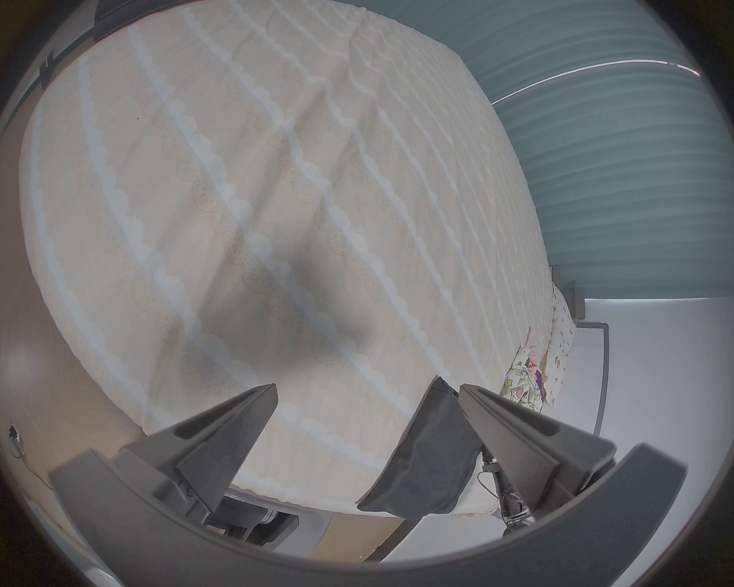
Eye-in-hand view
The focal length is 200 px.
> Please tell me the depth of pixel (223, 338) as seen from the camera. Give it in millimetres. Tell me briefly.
The z-distance from the camera to pixel (223, 338) is 122 mm.
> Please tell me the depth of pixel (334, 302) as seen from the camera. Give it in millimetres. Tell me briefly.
The z-distance from the camera to pixel (334, 302) is 174 mm.
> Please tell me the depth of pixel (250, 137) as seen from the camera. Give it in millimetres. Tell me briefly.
The z-distance from the camera to pixel (250, 137) is 125 mm.
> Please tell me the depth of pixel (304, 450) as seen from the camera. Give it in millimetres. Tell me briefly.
The z-distance from the camera to pixel (304, 450) is 150 mm.
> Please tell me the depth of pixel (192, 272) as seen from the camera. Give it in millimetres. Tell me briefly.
The z-distance from the camera to pixel (192, 272) is 110 mm.
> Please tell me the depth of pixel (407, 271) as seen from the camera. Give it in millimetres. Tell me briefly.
The z-distance from the camera to pixel (407, 271) is 225 mm.
